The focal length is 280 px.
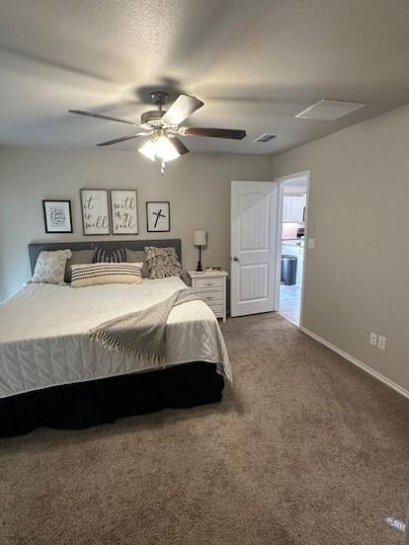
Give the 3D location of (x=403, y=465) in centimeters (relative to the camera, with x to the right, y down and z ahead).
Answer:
(122, 118, 179)

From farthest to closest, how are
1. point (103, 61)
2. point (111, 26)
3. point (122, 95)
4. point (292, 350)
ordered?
point (292, 350) → point (122, 95) → point (103, 61) → point (111, 26)

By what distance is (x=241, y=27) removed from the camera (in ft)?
4.34

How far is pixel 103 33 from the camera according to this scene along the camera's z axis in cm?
134

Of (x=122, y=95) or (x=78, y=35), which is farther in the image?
(x=122, y=95)

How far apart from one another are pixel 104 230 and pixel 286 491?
347 cm

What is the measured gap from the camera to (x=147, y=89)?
195cm

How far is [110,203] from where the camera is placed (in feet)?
12.8

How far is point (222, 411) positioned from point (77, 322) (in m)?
1.34

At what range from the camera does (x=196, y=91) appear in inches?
79.9

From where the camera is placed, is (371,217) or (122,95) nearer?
(122,95)

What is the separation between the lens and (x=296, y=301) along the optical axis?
5.18 meters

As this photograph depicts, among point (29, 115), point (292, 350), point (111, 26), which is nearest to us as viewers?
point (111, 26)

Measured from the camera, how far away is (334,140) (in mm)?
3128

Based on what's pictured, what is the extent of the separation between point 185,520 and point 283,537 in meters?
0.48

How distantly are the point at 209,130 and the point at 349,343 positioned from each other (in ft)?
8.43

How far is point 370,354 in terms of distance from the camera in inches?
112

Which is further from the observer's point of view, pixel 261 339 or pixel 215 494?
pixel 261 339

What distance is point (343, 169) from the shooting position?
10.0 ft

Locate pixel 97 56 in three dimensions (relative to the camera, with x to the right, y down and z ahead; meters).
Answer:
(-0.60, -1.20, 1.55)

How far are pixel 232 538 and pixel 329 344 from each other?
246 centimetres

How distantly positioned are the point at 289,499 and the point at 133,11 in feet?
8.29

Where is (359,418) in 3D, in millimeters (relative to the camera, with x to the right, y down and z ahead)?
(1179, 1112, 2219)
